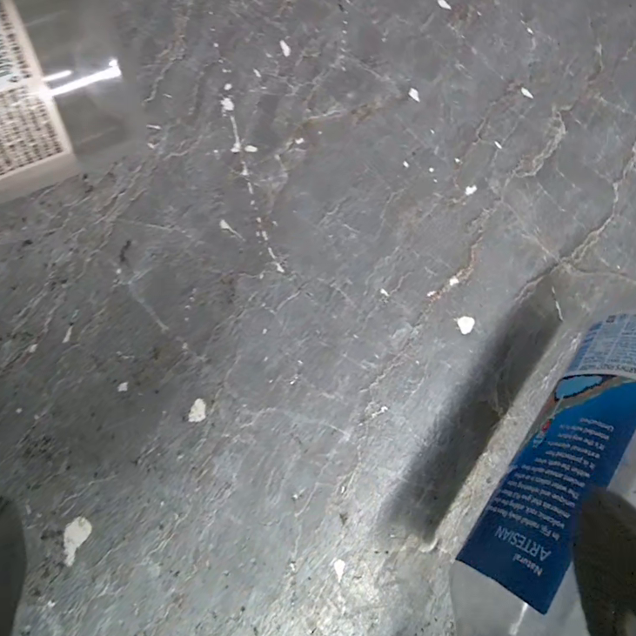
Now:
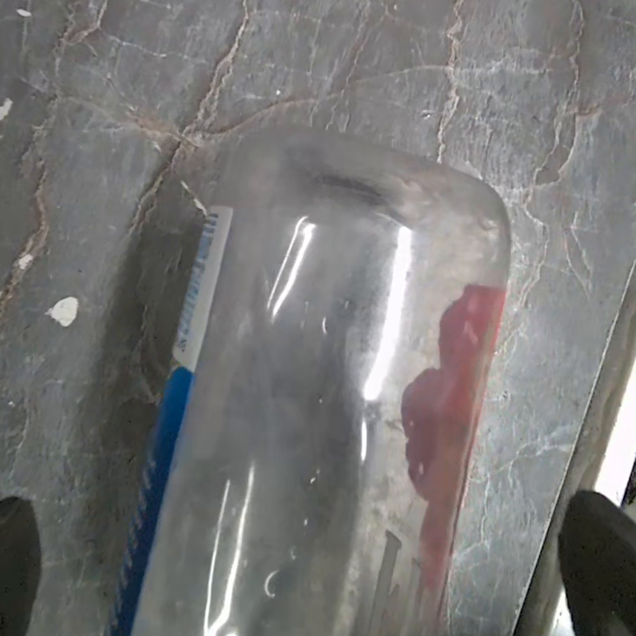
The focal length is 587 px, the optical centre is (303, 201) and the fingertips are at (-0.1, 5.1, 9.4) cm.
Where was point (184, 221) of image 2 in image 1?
[546, 310]
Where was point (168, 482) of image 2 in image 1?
out of view
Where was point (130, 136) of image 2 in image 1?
[533, 244]
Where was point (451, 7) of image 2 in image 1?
out of view
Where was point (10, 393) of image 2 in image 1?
[419, 355]
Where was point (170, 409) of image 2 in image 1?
[625, 402]
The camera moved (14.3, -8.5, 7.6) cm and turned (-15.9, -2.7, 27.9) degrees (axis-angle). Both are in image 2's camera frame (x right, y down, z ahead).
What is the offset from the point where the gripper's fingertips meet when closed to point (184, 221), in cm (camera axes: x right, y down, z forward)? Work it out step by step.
Match in image 1: (546, 310)
Lens distortion: small
Without the rotation = (546, 310) rotated by (15.9, 2.7, -27.9) degrees = (566, 15)
Disparity in x = 566 - 184 = 382 px
Pixels from centre = 566 - 303 = 263 px
Depth = (focal length * move right - pixels from centre * move ahead) / disparity = (587 * 14.3 - 263 * 7.6) / 382 = (8394.1 - 1998.8) / 382 = 6395.3 / 382 = 16.7 cm
Right of the camera = (x - centre x) * depth / focal length = (184 - 303) * 16.7 / 587 = -3.4 cm
Down from the camera = (y - centre y) * depth / focal length = (221 - 201) * 16.7 / 587 = 0.6 cm
Offset = (right, down, depth) - fingertips = (-3.4, 0.6, 16.7) - (-0.1, 5.1, 9.4) = (-3.3, -4.5, 7.3) cm
If I closed now, would that point be between the fingertips? no
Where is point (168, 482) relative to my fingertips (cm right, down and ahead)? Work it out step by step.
Match in image 1: out of view, so can't triangulate
Depth by eye ~ 10.4 cm
Right of the camera ~ -2.4 cm
Down from the camera ~ 4.7 cm
Offset = (right, down, depth) - fingertips = (-2.4, 4.7, 10.4) - (-0.1, 5.1, 9.4) = (-2.3, -0.4, 1.0) cm
If I closed now, would that point be between the fingertips? maybe
